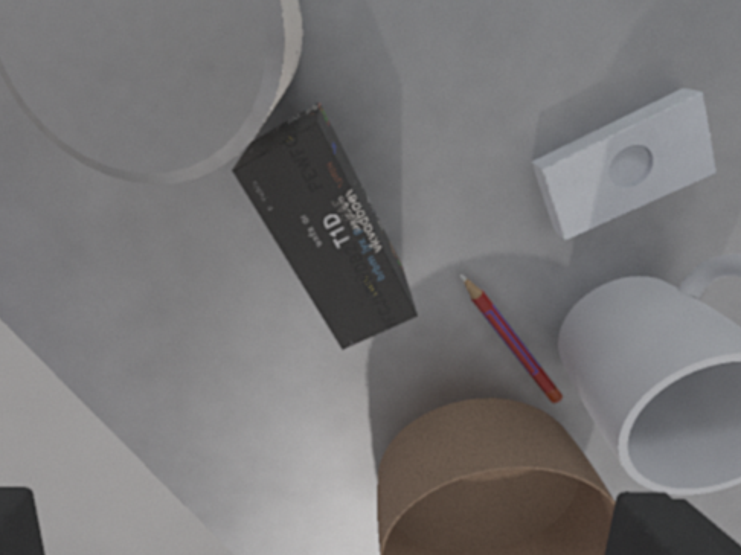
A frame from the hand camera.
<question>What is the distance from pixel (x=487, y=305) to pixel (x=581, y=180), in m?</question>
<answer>about 0.074 meters</answer>
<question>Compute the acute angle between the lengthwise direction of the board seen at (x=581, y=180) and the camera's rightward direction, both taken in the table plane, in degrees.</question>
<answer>about 26°</answer>
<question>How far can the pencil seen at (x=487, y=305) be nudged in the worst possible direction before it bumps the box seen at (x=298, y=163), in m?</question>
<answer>about 0.029 meters</answer>
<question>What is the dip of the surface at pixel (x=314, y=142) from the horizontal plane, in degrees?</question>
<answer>about 1°</answer>
